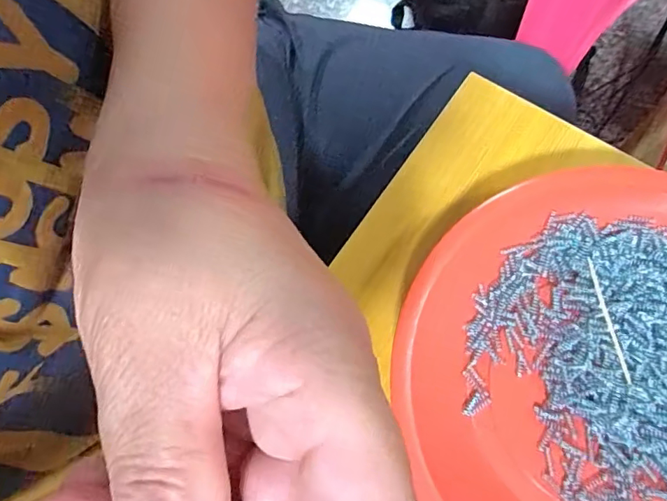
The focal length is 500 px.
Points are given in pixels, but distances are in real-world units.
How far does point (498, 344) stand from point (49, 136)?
202 millimetres

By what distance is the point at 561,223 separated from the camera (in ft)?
0.786

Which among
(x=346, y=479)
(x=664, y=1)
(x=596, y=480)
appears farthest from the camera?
(x=664, y=1)

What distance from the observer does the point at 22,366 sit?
17.3 cm

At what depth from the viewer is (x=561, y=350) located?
0.232 meters

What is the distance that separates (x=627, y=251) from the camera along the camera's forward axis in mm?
237

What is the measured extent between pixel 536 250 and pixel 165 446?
0.197 metres

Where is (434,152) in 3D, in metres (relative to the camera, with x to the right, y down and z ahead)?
(0.054, -0.053, 0.271)

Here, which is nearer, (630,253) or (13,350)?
(13,350)

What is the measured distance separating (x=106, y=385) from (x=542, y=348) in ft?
0.641

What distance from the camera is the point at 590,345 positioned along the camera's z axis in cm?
23.0

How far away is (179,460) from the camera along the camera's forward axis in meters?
0.100

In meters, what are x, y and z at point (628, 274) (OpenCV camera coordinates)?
(0.137, 0.011, 0.235)

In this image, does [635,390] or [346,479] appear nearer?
[346,479]

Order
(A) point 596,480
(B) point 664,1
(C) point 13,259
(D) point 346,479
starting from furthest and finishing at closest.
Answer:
1. (B) point 664,1
2. (A) point 596,480
3. (C) point 13,259
4. (D) point 346,479

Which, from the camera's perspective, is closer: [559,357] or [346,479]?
[346,479]

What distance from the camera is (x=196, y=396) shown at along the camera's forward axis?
0.104 m

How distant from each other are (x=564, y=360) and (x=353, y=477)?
6.54 inches

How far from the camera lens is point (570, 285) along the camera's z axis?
0.782ft

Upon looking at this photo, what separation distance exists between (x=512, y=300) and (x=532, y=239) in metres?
0.031

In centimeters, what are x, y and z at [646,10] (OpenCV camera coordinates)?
(57.1, -43.8, 92.1)

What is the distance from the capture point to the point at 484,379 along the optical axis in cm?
23.5

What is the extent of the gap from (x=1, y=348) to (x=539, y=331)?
21.8cm
